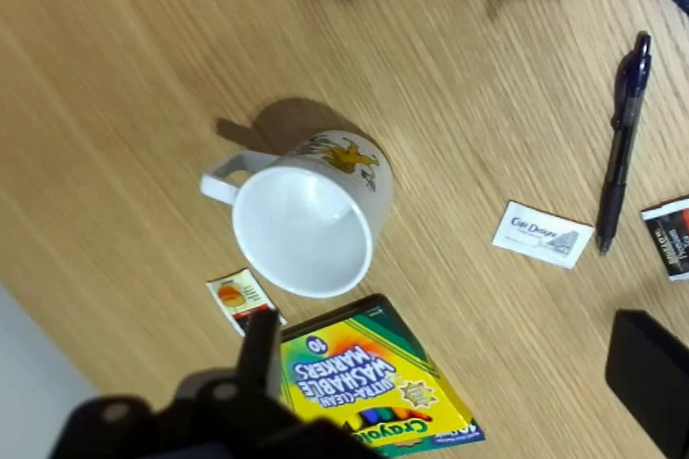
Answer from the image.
Between the yellow-green marker box at <366, 377> and the white packet at <544, 233>, the one lying at greater depth is the yellow-green marker box.
